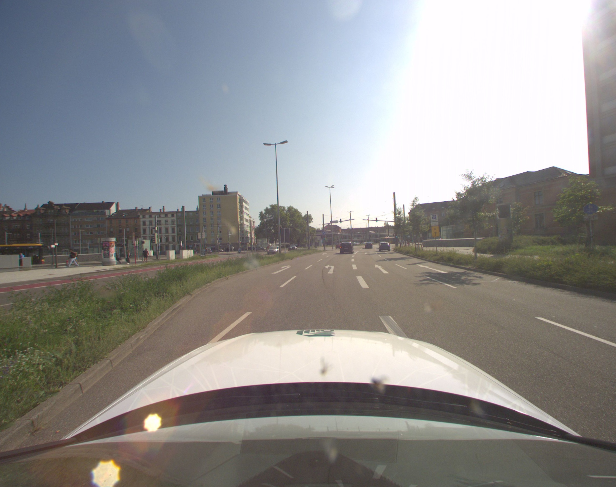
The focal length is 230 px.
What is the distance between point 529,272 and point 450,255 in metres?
7.02

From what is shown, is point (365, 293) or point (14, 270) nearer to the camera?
point (365, 293)

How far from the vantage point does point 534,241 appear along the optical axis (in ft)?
77.1

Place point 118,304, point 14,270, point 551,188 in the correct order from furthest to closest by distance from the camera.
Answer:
point 551,188 > point 14,270 > point 118,304

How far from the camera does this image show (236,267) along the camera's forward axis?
12.0 metres

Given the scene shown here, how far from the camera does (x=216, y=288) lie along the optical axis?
8.11 meters

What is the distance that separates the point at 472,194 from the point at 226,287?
1375cm

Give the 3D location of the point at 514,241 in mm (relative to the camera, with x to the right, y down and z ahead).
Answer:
(17106, -83, 19540)

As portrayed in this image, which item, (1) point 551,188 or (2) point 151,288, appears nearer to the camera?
(2) point 151,288

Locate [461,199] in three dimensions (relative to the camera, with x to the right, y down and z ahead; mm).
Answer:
(8582, -2411, 13257)

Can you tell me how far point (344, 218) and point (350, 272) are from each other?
1345 inches

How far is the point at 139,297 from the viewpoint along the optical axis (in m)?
6.29

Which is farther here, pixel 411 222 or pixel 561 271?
pixel 411 222

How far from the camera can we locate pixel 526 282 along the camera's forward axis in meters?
8.20

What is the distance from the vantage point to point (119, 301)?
593 cm

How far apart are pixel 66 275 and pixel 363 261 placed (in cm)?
2173

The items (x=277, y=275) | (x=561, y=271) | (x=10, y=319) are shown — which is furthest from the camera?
(x=277, y=275)

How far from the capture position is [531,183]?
43.1 m

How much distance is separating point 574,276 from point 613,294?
3.86ft

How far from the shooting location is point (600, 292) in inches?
242

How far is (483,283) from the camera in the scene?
8.23 metres

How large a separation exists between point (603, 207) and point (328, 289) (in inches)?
814

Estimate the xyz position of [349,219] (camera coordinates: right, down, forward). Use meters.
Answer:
(7.37, -4.34, 45.10)
